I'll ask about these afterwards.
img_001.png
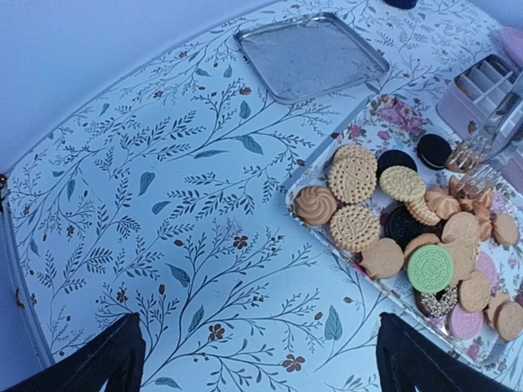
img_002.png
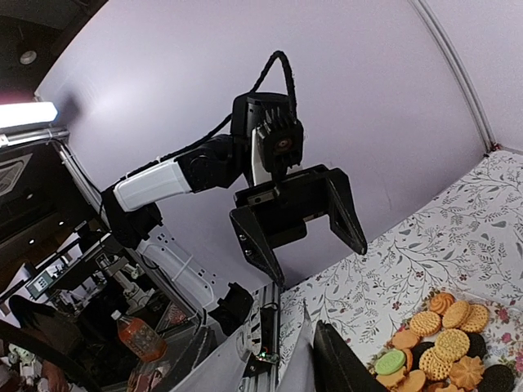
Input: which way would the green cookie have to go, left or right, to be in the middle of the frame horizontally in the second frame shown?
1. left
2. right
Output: 1
